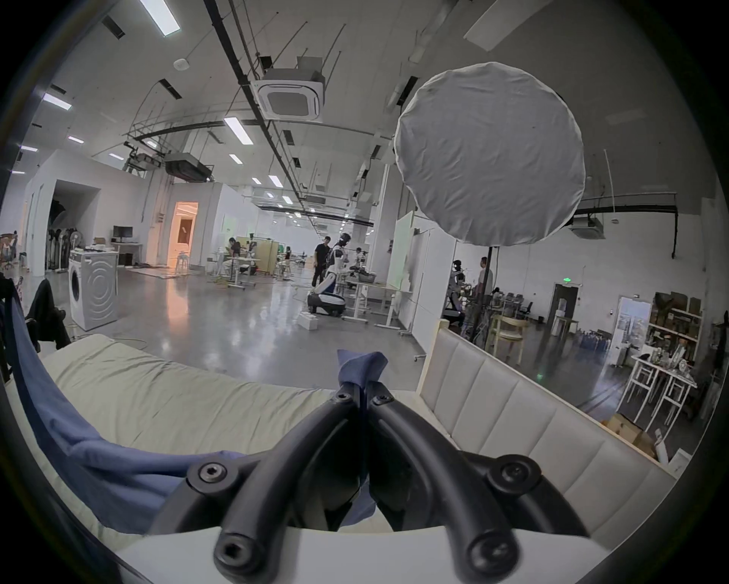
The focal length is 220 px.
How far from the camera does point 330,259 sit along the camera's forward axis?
392.8 centimetres

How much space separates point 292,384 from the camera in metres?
1.61

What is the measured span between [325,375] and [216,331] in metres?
1.57

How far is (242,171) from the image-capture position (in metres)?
6.15

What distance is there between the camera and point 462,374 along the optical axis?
698 mm

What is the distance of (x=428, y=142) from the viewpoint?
2.395 feet

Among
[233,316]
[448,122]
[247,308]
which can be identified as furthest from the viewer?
[247,308]

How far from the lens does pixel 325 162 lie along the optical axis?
655.6 centimetres

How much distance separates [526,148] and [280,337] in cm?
286.9

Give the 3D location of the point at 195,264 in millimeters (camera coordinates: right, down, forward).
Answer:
(-5323, -863, 5376)

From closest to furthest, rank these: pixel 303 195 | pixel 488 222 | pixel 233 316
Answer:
pixel 488 222
pixel 233 316
pixel 303 195

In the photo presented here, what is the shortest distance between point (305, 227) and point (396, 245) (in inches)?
153.37

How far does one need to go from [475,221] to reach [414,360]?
2.06m

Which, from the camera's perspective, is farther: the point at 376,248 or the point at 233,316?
the point at 376,248

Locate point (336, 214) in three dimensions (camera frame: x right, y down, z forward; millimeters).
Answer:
(-983, -2699, 7148)

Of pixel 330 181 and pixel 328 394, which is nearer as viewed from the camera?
pixel 328 394

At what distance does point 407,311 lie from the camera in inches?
147.96

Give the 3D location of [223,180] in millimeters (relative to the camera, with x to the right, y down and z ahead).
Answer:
(-4910, -3869, 5783)

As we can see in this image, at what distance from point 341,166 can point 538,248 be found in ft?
25.44

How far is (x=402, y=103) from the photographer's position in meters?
3.16

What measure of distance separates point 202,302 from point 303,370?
2.79 m

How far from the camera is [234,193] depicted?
19.602 feet

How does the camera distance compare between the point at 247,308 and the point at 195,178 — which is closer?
the point at 247,308
